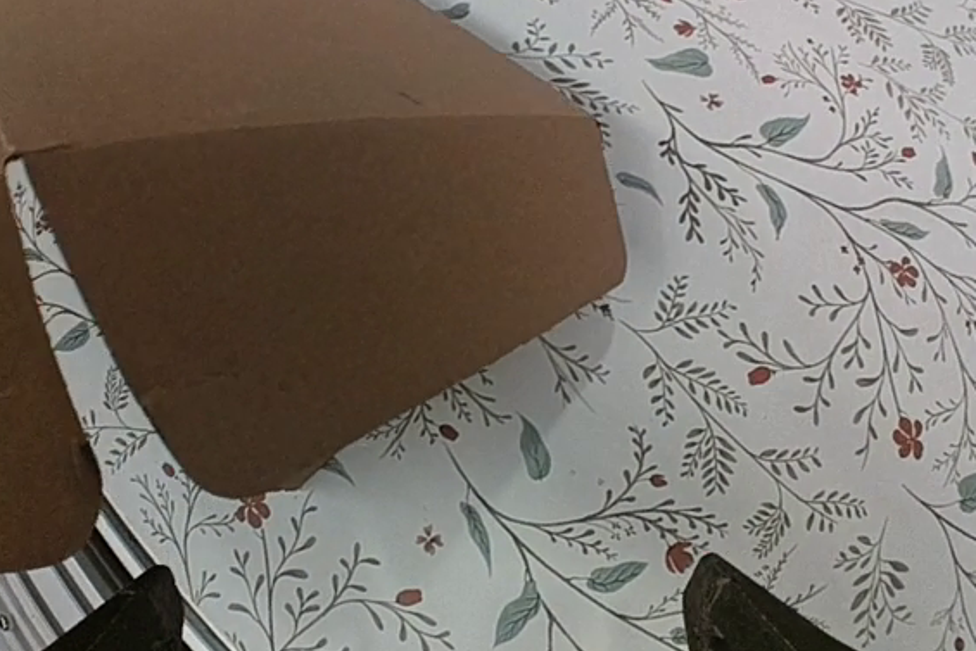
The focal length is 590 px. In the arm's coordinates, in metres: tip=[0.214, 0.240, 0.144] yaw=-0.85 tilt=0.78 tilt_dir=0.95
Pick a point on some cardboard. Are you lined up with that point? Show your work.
Cardboard: at (316, 202)
Where the gripper would land if it went straight down: (507, 539)
Offset right in the image ≈ -0.016 m
Offset up in the image ≈ 0.070 m
Image right, in the arm's axes = (cos(yaw), sin(yaw)) = (cos(-0.85), sin(-0.85)) = (0.660, -0.751)
Image up, in the arm's axes = (-sin(yaw), cos(yaw)) = (0.751, 0.660)
Move = offset right · image right + offset up · image up = -0.016 · (0.660, -0.751) + 0.070 · (0.751, 0.660) = (0.042, 0.058) m
New position = tip + move = (0.214, 0.240) + (0.042, 0.058) = (0.256, 0.298) m
Distance to move = √(0.042² + 0.058²) = 0.072 m
Lined up (within 0.02 m)? 0.072 ≥ 0.02, so no
